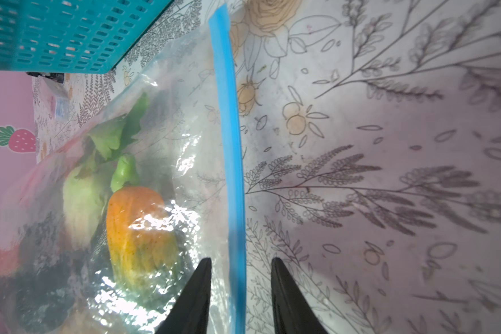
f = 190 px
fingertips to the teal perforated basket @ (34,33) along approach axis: 11 cm.
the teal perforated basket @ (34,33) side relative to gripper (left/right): Left.
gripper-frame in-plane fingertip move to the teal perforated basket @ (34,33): Left: 16 cm, then up: 10 cm.
